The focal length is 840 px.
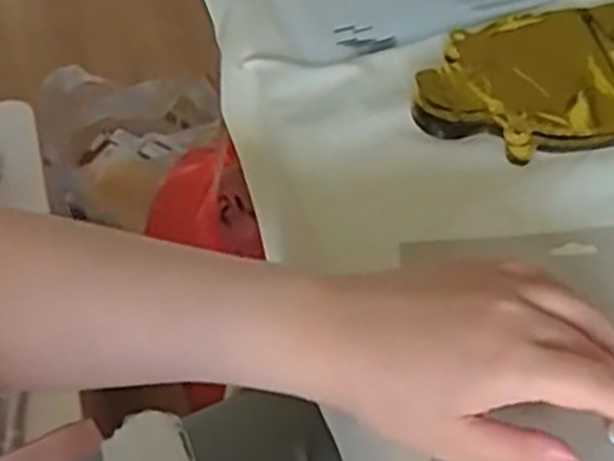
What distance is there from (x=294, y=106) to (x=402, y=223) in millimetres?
110

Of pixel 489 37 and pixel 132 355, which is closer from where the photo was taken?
pixel 132 355

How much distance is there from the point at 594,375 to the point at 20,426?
56.5cm

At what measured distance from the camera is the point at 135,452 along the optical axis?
0.629 m

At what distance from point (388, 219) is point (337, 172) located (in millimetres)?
46

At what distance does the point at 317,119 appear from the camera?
51.5 centimetres

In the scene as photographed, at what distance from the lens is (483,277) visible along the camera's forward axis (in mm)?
367

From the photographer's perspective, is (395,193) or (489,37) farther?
(489,37)

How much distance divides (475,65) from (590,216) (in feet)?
0.423

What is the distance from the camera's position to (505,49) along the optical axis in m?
0.538

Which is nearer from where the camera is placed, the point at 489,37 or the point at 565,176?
the point at 565,176

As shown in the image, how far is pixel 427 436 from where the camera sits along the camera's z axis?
14.00 inches

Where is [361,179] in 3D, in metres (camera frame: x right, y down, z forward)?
(0.033, -0.030, 0.489)

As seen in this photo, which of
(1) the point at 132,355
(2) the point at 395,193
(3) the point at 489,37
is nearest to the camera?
(1) the point at 132,355

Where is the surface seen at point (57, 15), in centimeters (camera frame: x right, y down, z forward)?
(-55.6, -48.7, 194.9)

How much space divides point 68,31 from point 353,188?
164.3cm

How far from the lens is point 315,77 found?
1.749 feet

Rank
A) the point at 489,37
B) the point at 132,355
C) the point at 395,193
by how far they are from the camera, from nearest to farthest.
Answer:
the point at 132,355, the point at 395,193, the point at 489,37

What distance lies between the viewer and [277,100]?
528mm

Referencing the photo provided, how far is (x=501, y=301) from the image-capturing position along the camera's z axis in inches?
13.72

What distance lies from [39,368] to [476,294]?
0.661ft

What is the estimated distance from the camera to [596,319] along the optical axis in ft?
1.242

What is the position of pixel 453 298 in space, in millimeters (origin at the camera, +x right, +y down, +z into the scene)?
(64, 29, 359)
